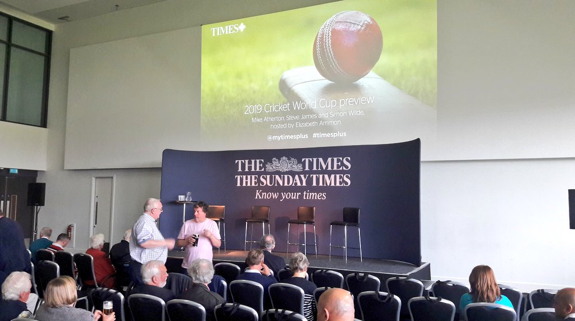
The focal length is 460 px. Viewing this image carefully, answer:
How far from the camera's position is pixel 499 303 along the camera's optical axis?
10.8 feet

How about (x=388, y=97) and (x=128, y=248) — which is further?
(x=388, y=97)

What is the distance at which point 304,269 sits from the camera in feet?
13.2

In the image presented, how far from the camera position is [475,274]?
3.34m

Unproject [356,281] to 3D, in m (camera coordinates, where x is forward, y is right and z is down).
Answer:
(4.59, 0.68, 1.20)

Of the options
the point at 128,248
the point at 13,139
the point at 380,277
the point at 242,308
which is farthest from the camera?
the point at 13,139

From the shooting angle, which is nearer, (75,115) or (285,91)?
(285,91)

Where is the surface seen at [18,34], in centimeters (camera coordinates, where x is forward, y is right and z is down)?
(1120, -651, -306)

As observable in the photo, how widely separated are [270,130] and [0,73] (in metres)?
6.82

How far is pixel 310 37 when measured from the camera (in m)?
8.56

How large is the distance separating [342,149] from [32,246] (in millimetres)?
5092

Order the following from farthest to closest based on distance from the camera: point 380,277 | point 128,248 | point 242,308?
point 380,277 > point 128,248 > point 242,308

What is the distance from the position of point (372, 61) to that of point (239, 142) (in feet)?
9.73

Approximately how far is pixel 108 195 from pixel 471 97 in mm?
8154

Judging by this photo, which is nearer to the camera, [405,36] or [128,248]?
[128,248]

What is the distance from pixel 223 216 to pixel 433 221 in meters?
3.80

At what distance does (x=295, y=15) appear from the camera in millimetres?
8703

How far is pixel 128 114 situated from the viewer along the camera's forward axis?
10445 mm

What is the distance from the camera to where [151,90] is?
1021 cm

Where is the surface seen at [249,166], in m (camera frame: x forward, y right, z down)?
(8.97, -0.75, 0.13)

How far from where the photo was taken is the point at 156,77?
1017cm

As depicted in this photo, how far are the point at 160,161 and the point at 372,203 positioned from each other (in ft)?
15.6

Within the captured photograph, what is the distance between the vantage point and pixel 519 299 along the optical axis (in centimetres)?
392
